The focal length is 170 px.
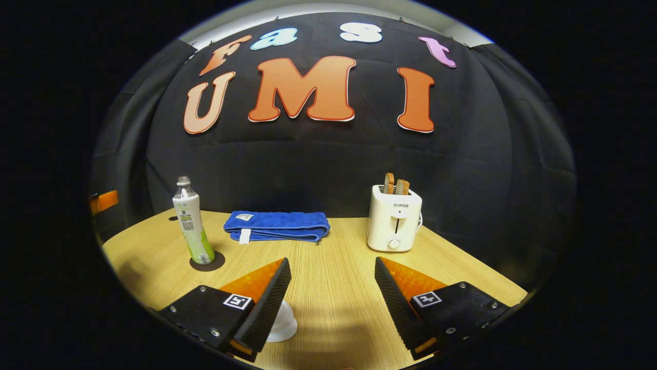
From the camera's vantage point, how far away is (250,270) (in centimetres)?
28.1

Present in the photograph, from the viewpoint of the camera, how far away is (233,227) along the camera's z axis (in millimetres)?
448

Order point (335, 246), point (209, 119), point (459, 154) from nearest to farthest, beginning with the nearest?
point (335, 246), point (209, 119), point (459, 154)

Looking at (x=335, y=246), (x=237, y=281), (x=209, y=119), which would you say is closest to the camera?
(x=237, y=281)

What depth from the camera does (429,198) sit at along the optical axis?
597mm

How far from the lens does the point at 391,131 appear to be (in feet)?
1.704

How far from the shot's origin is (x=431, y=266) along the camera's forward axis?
28.1 cm

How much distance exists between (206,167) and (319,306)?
66.7 centimetres

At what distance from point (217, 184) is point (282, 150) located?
31.8cm

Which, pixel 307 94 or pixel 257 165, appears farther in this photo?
pixel 257 165

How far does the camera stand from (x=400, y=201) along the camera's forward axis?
34.2cm

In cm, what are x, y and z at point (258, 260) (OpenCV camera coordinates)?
(-16.4, 18.6, 32.6)

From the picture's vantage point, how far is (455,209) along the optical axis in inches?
21.16

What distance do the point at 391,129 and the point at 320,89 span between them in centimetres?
29.5

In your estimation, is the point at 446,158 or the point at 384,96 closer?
the point at 384,96

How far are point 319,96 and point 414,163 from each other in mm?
441

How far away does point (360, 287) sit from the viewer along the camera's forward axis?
0.822 ft

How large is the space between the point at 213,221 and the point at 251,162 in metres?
0.305

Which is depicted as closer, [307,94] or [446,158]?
[307,94]

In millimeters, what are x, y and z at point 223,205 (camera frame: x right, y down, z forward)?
(-448, 74, 596)

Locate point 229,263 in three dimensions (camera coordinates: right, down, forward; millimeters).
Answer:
(-225, 190, 289)

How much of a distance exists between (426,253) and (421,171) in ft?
1.178

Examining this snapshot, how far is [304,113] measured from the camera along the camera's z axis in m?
0.501
